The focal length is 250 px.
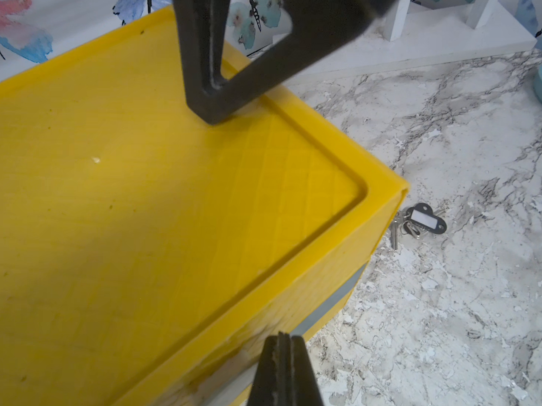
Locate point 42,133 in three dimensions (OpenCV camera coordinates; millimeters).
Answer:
(-115, -33, 130)

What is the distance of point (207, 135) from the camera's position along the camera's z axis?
0.115 meters

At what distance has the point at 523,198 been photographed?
0.308 m

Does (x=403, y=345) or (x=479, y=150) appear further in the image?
(x=479, y=150)

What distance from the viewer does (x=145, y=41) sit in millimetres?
159

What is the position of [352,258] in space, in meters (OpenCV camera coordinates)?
(0.037, 0.024, 0.111)

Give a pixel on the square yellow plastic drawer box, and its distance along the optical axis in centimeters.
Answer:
[112, 209], 10.2 centimeters

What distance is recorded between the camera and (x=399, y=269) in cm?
28.7

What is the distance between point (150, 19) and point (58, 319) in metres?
0.168

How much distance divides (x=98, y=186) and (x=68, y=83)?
0.083 m

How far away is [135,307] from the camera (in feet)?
0.269

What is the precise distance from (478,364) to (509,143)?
0.296 m

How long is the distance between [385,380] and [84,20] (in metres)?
0.589

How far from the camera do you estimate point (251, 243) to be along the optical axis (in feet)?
0.288

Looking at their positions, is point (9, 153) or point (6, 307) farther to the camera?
point (9, 153)

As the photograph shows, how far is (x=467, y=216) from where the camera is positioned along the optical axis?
0.307 meters

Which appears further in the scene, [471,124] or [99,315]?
[471,124]

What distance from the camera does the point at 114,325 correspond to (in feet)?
0.262
